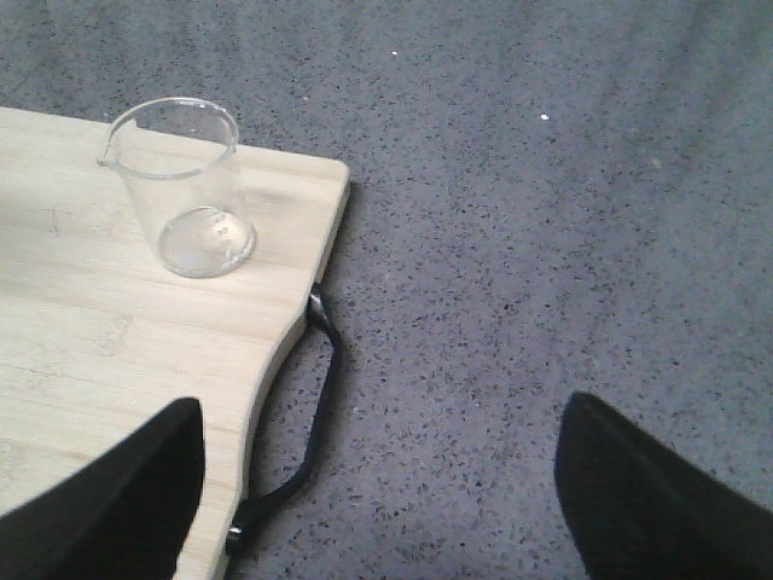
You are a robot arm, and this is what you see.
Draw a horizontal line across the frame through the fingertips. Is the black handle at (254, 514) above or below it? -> Below
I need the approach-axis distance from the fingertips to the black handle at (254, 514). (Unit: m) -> ~0.062 metres
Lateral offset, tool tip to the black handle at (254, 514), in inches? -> Left: 1.8 inches
